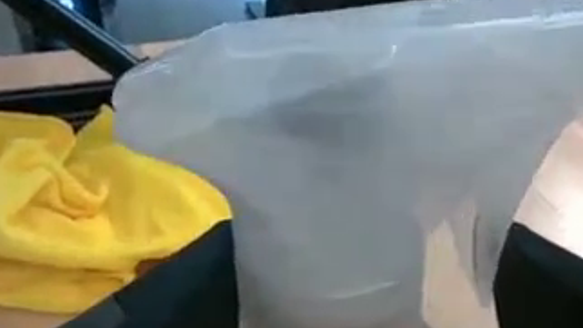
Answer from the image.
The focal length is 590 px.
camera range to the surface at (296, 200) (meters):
0.091
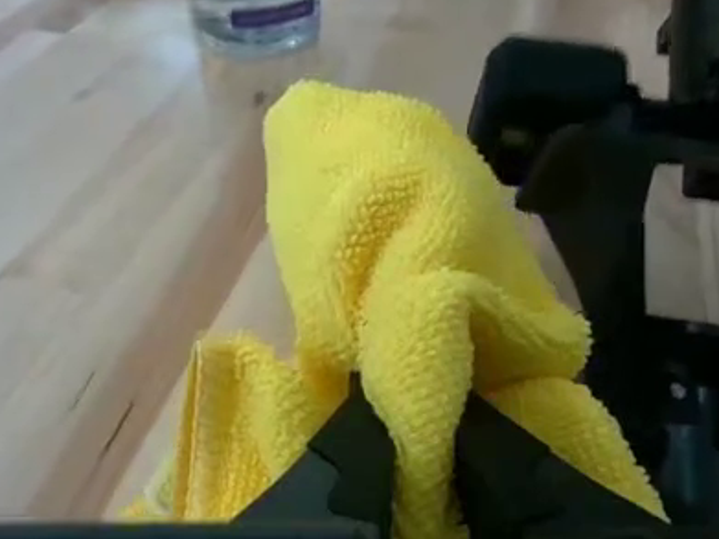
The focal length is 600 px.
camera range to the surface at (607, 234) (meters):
0.188
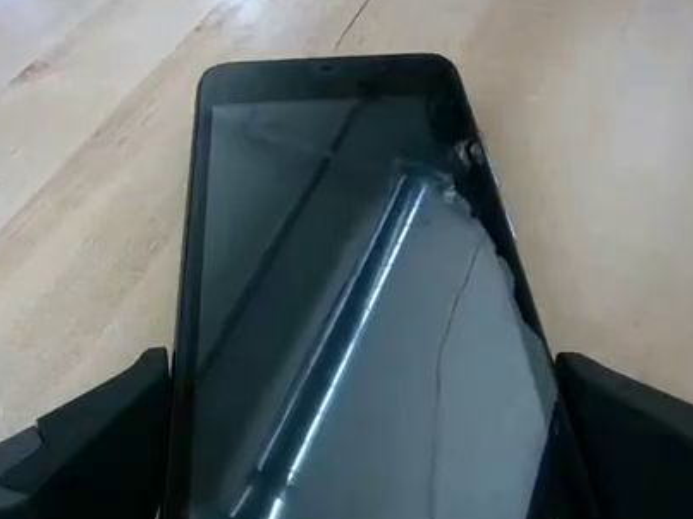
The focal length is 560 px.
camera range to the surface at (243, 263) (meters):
0.103
